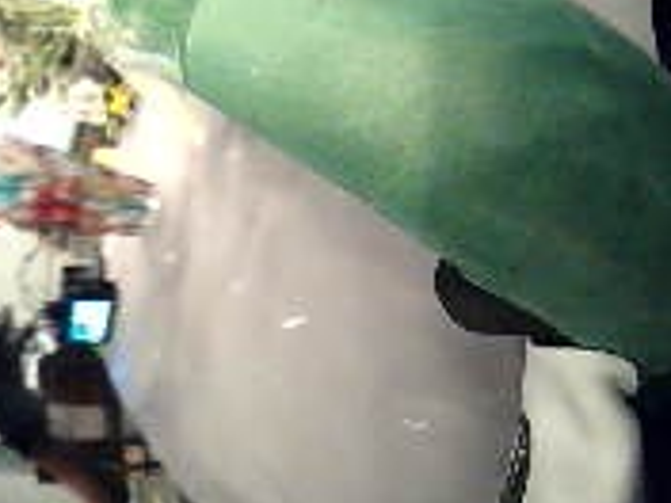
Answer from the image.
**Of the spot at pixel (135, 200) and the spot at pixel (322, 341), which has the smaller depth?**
the spot at pixel (322, 341)

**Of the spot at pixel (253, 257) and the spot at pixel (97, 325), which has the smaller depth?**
the spot at pixel (253, 257)

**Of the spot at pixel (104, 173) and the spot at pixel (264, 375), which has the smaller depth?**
the spot at pixel (264, 375)

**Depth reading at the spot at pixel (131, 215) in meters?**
~0.331 metres

